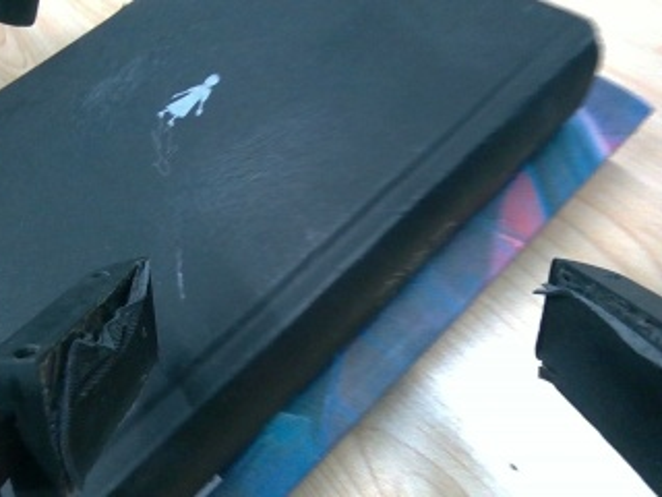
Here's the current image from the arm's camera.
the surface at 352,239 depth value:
12.1 centimetres.
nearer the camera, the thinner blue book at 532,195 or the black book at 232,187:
The black book.
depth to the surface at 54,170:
14.5 centimetres.
